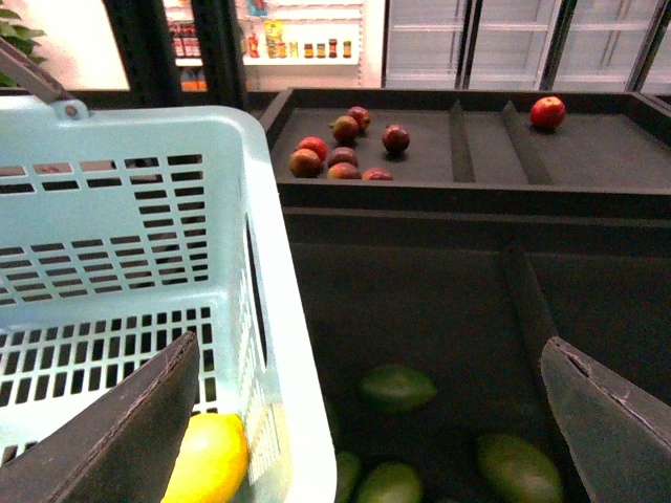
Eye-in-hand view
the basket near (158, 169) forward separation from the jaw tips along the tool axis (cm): 22.6
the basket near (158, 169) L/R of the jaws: left
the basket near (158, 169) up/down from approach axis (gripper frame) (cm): down by 3.0
